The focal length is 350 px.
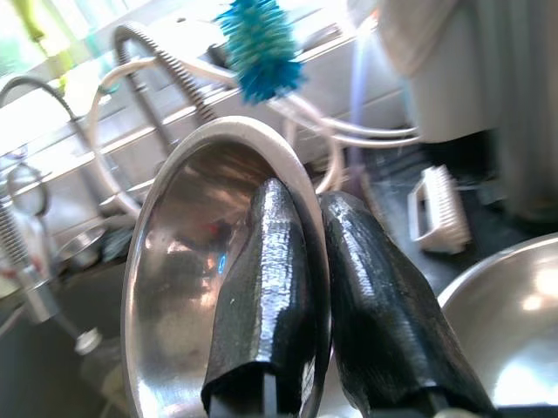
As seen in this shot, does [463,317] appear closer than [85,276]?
Yes

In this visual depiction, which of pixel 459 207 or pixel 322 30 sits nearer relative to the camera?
pixel 459 207

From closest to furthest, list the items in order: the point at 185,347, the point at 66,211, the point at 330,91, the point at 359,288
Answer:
the point at 359,288 → the point at 185,347 → the point at 330,91 → the point at 66,211

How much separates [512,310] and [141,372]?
0.623 feet

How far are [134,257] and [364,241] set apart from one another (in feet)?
0.437

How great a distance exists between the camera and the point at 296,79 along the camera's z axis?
0.264 meters

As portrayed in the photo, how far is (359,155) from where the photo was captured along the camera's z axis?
43.7 cm

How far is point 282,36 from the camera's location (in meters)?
0.260

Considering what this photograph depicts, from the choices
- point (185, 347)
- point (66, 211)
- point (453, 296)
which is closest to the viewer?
point (185, 347)

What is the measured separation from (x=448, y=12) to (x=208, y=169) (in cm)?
22.0

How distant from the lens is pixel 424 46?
26.6cm

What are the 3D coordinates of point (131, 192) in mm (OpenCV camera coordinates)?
(-197, -20, 459)

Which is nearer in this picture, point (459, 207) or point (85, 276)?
point (459, 207)

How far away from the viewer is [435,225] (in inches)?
10.30

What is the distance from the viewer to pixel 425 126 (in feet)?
1.028

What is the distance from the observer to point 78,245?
54.0cm

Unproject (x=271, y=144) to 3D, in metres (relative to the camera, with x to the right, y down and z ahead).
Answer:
(-0.002, -0.018, 0.099)

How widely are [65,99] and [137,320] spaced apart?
394 mm

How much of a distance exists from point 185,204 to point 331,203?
98 mm

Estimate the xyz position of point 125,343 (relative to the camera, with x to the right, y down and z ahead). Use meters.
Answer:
(-0.071, 0.063, 0.160)

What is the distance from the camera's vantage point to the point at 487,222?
10.10 inches

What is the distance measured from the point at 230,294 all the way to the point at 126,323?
0.410ft

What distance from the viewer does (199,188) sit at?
0.155m
